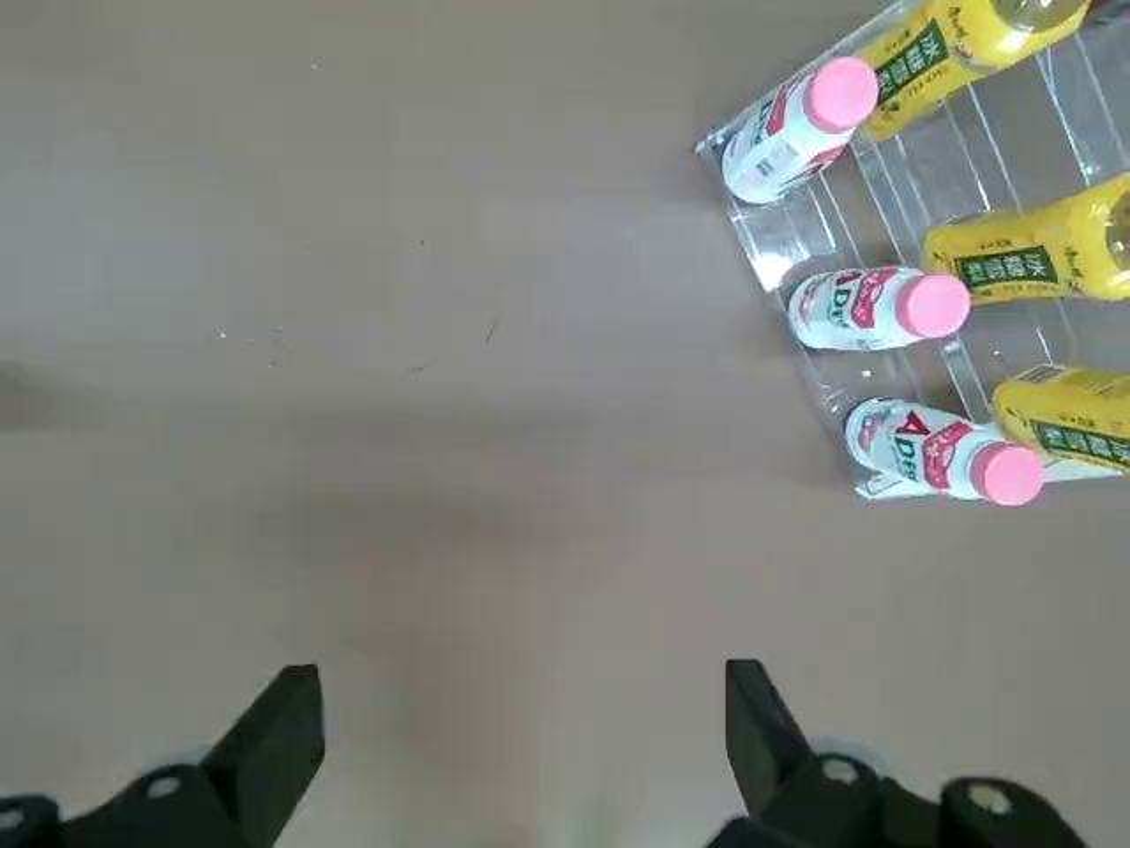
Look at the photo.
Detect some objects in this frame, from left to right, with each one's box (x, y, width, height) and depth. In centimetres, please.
1. clear plastic tray: [696, 0, 434, 500]; 51.6 cm
2. white bottle pink cap: [803, 57, 76, 77]; 40.0 cm
3. yellow bottle: [858, 0, 231, 141]; 36.9 cm
4. white bottle pink cap: [895, 274, 76, 65]; 42.0 cm
5. yellow bottle: [922, 173, 208, 133]; 35.9 cm
6. white bottle pink cap: [971, 442, 74, 65]; 43.1 cm
7. yellow bottle: [994, 366, 136, 107]; 45.8 cm

